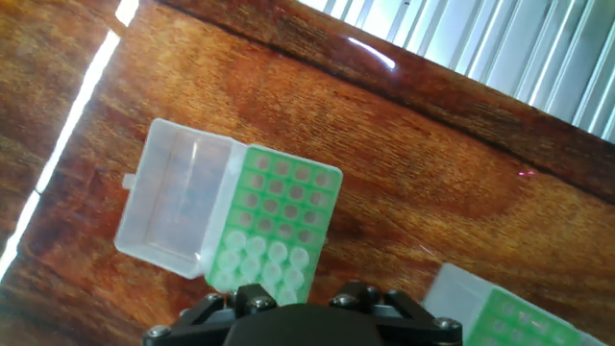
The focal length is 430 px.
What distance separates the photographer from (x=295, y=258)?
1.177ft

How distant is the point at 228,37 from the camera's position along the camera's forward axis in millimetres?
498

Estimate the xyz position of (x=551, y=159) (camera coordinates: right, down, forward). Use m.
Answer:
(0.284, -0.012, 0.515)

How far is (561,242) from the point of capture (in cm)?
51.5

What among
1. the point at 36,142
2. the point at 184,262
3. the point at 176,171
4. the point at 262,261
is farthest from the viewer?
the point at 36,142

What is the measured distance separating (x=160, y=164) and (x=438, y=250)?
1.060ft

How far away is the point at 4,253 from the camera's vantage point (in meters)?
0.485

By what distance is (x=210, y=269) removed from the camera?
0.363 metres

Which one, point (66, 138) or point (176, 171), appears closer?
point (176, 171)

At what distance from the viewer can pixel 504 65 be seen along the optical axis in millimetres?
516

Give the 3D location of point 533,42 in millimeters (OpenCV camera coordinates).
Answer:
(265, -150, 518)

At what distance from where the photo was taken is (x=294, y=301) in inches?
14.00

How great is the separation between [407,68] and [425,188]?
0.142m

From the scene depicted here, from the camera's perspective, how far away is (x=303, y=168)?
36.6cm

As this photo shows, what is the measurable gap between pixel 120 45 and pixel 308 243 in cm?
32.0

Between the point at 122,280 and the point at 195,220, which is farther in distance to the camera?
the point at 122,280

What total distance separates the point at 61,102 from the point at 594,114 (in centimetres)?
62.0

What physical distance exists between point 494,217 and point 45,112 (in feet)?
1.725

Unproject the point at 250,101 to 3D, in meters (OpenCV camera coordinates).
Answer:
(-0.069, -0.078, 0.498)

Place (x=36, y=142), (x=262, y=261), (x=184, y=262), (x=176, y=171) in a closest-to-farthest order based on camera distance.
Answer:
(x=262, y=261)
(x=184, y=262)
(x=176, y=171)
(x=36, y=142)

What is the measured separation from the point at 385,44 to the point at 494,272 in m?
0.295

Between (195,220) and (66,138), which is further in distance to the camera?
(66,138)

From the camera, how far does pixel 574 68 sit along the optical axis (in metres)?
0.521
